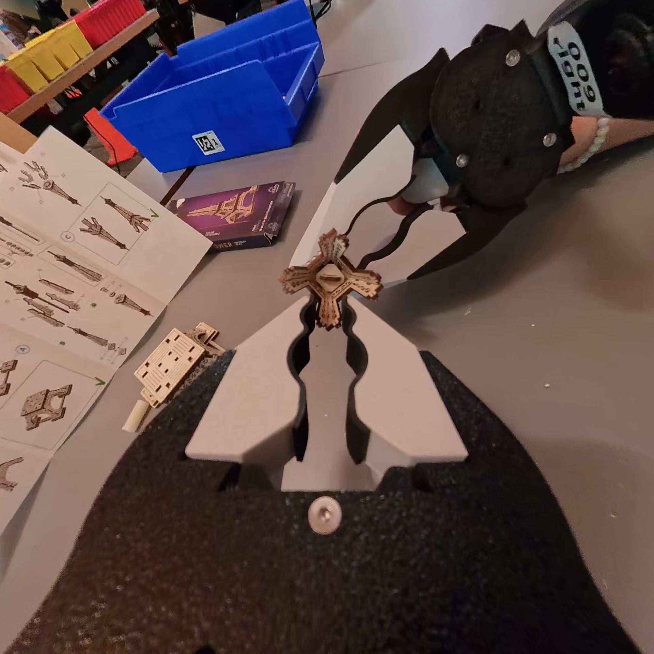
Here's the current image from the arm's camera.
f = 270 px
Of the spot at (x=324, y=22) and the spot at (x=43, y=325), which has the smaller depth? The spot at (x=43, y=325).
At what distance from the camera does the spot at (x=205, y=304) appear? 28.9 cm.
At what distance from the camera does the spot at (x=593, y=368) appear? 16.3 cm.
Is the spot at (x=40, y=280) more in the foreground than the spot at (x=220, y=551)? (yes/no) No.
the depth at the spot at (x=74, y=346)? 25.6 cm.
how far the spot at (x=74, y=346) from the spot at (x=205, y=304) 12.0 cm.
